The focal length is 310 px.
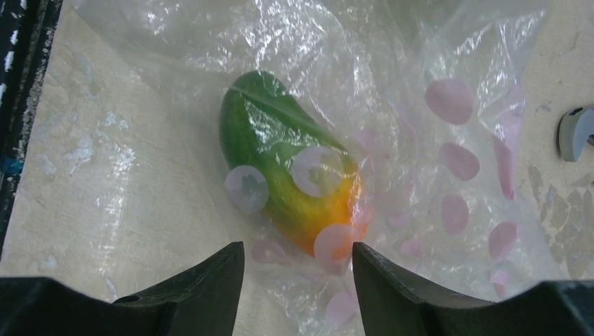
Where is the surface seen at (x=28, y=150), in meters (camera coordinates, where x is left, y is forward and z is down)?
(0.160, 0.176, -0.013)

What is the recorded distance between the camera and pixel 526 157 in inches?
10.22

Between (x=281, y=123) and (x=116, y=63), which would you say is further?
(x=116, y=63)

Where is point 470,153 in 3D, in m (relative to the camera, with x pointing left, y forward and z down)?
(-0.138, 0.247, -0.015)

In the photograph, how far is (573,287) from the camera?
34 millimetres

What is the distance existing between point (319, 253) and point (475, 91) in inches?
7.51

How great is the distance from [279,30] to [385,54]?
8.1 cm

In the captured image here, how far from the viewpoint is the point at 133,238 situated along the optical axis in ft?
0.621

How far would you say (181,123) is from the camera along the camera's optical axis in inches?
7.70

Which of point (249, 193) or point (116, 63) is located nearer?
point (249, 193)

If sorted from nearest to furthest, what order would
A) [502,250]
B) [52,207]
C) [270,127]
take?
[270,127] < [52,207] < [502,250]

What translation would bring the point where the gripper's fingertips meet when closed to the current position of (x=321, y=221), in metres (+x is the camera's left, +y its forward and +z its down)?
(-0.012, 0.012, -0.010)

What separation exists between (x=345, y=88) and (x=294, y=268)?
13.4cm

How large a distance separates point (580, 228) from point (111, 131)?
38.9 centimetres

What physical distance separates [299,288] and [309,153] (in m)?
0.109

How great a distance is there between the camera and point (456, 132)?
243 millimetres

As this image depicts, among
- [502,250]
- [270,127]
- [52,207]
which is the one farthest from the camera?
[502,250]

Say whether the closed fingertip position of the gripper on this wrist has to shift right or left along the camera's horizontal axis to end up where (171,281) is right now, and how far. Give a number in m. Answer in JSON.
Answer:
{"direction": "left", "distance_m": 0.037}

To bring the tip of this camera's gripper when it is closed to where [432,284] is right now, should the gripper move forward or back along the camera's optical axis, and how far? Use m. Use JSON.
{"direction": "back", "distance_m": 0.057}

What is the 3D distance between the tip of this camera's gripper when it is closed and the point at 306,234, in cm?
1.5

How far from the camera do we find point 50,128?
179mm

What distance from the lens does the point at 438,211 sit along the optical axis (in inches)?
9.25

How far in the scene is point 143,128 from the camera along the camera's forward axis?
190 millimetres

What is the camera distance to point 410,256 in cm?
22.9

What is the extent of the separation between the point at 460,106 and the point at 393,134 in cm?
6.6

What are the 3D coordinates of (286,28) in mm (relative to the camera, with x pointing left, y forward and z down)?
(11, 211, -100)

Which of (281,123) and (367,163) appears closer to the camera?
(281,123)
